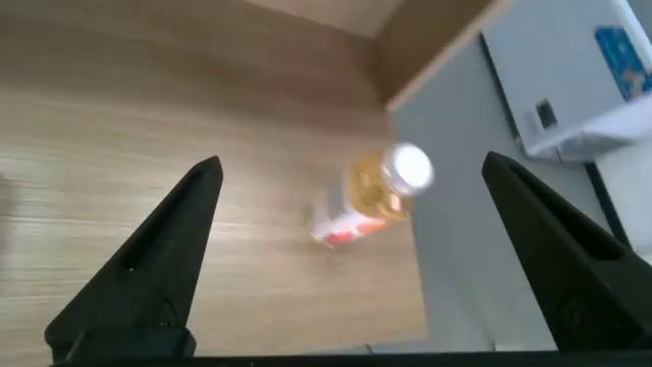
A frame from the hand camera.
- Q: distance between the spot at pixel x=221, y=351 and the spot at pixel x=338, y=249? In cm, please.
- 16.3 cm
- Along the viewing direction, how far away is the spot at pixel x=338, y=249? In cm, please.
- 39.8 cm
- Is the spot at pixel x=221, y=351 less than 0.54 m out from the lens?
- yes
